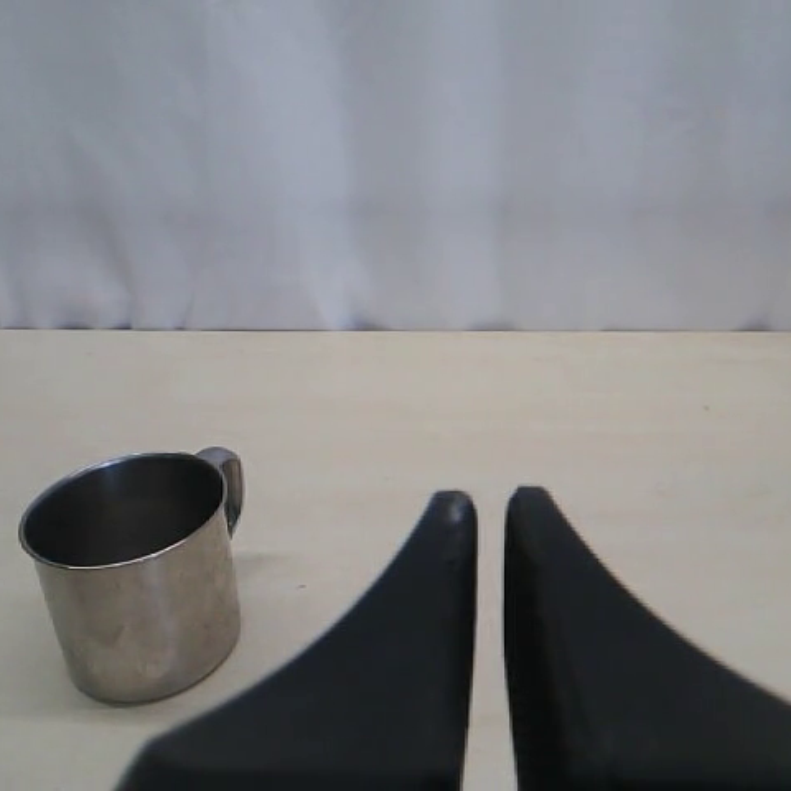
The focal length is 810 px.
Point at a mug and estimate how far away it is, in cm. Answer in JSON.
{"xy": [126, 539], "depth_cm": 40.2}
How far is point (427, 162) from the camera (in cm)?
65.4
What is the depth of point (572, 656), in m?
0.072
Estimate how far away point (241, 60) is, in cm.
61.6
